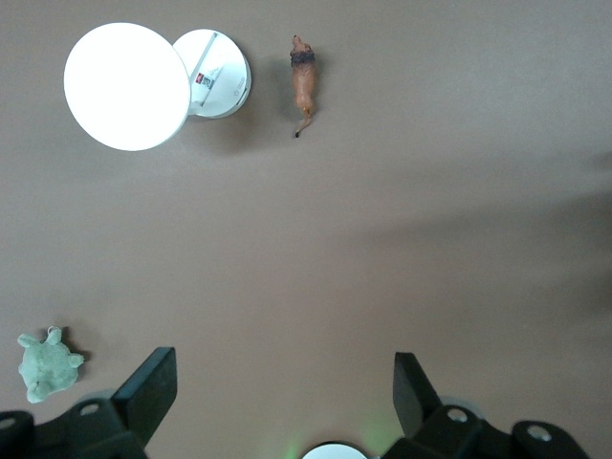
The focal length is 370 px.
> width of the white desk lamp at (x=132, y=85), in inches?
4.1
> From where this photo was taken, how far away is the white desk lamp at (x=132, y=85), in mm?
356
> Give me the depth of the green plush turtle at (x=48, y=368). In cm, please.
63.0
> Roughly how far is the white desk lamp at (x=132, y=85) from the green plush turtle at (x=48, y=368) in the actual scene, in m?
0.541
